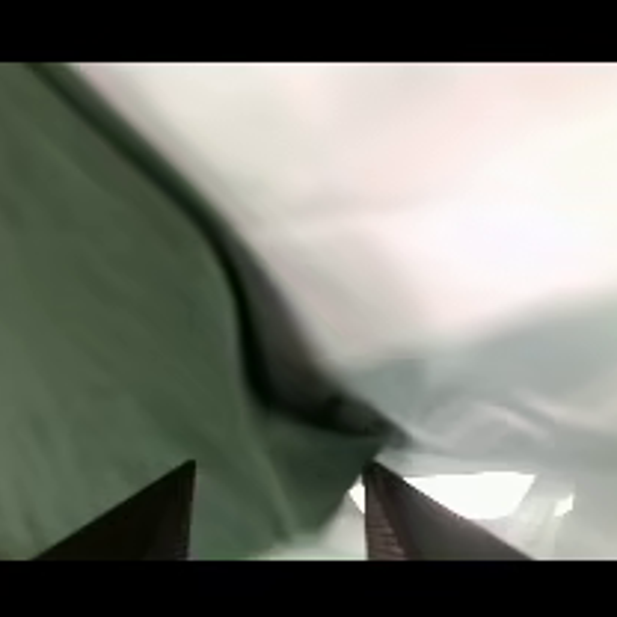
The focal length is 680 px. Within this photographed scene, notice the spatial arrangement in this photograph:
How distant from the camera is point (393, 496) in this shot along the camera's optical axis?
167mm

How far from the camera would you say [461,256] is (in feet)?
0.47

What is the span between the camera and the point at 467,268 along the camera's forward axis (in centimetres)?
14.4

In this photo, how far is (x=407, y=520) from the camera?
15.4cm

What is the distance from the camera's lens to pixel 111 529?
139 mm

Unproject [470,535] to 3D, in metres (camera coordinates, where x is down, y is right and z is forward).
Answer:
(0.048, 0.034, 0.143)

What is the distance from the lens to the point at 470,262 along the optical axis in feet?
0.47

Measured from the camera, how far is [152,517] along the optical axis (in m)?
0.15

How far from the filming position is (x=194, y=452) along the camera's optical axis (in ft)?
0.85

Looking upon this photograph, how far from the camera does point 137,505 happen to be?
154 mm
